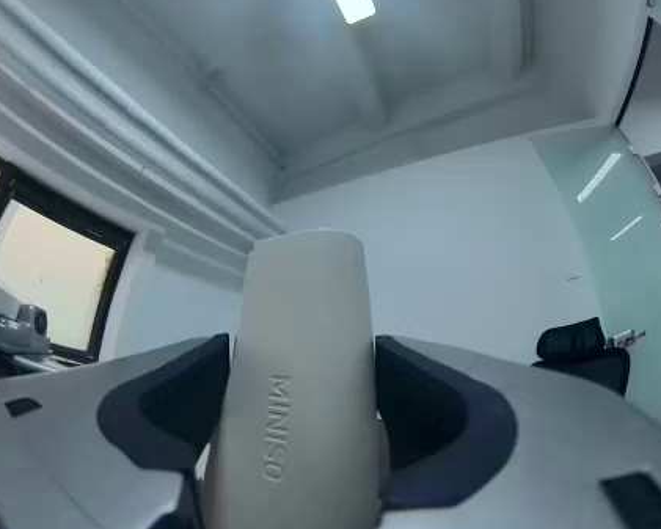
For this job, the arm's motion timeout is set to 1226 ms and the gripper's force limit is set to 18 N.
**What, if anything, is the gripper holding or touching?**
The gripper appears to be holding a light-coloured, rounded object marked "MINISO".

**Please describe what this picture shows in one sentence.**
The picture shows a wide-angle, upward-tilted view of an indoor room with pale walls, a ceiling light, a dark-framed window on the left and a black chair on the right, with a light-coloured object between the gripper's jaws in the foreground.

**Which has more distance from the camera: the point at pixel (x=289, y=412) or the point at (x=495, y=173)?**
point at (x=495, y=173)

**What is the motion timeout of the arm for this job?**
The motion timeout of the arm is 1226 ms.

**Depth-wise, which is further back, the point at (x=347, y=269) or the point at (x=204, y=90)?**
point at (x=204, y=90)

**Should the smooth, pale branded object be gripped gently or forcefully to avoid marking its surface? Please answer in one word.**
Gently

**Compare the depth of the point at (x=369, y=87) and the point at (x=104, y=134); which is closer to the camera?**
point at (x=104, y=134)

